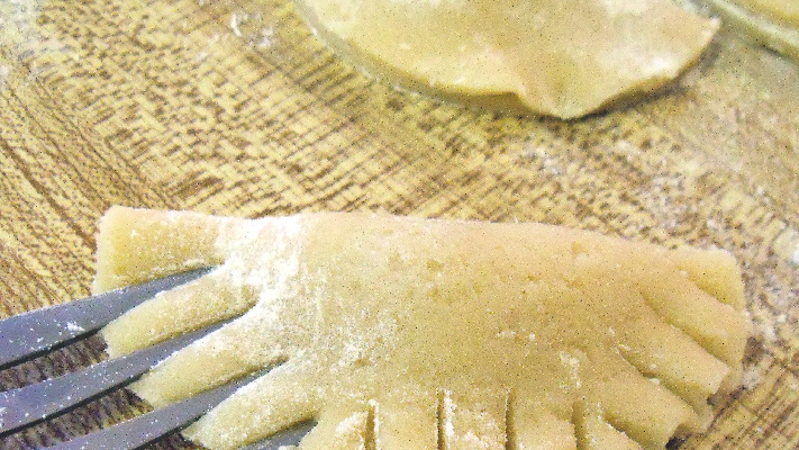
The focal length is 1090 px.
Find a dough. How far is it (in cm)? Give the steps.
Location: (436, 351)
Edge pixels: (117, 320), (737, 378)
Size in the image = √((737 - 117)² + (378 - 320)²) = 623 px
Actual size ≈ 7.2 cm
Depth = focal length × actual size / size in the image = 1090 × 7.2 / 623 = 12.6 cm
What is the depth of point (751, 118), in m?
0.16
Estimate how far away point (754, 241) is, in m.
0.15
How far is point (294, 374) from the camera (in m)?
0.12
